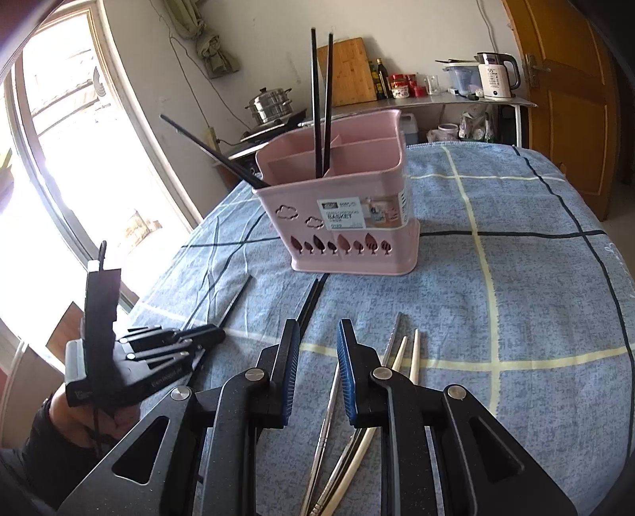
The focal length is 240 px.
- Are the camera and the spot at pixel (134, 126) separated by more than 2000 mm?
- no
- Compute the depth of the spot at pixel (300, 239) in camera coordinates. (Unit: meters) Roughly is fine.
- ~0.26 m
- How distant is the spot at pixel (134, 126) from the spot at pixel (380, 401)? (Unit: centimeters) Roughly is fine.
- ~156 cm
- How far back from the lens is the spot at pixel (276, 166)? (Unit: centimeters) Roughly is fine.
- ~25 cm
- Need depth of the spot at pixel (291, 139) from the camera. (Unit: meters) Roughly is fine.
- ~0.26 m
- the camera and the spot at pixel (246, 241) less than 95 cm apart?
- yes
